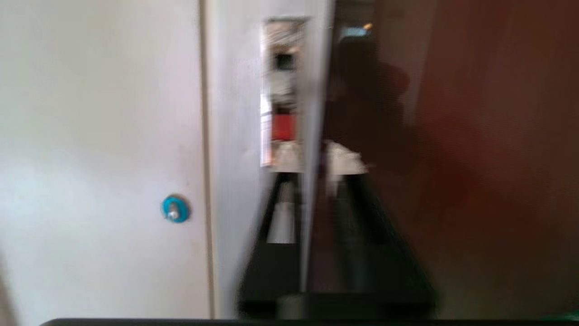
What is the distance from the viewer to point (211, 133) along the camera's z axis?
431mm

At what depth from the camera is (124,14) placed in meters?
0.396

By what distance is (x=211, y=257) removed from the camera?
0.496 metres

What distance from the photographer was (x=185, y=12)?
383 mm

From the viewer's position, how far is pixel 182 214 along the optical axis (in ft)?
1.567
